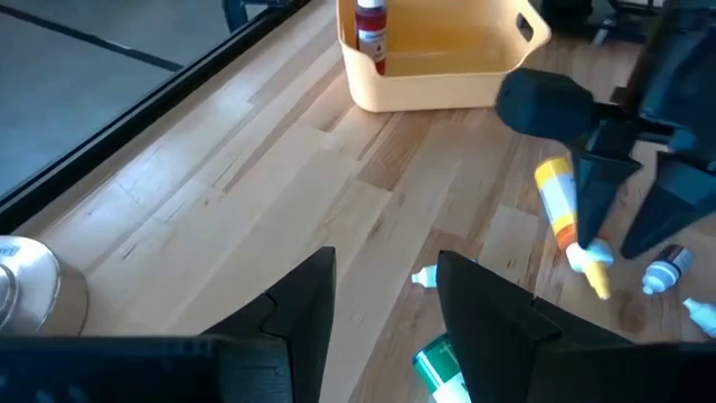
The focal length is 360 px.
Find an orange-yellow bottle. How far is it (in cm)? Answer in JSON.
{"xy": [590, 261], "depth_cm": 25.4}
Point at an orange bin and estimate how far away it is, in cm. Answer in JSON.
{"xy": [459, 43], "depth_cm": 45.4}
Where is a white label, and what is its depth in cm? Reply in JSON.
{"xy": [371, 38], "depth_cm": 38.9}
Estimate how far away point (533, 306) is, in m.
0.07
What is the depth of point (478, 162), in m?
0.35
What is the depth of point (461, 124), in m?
0.38
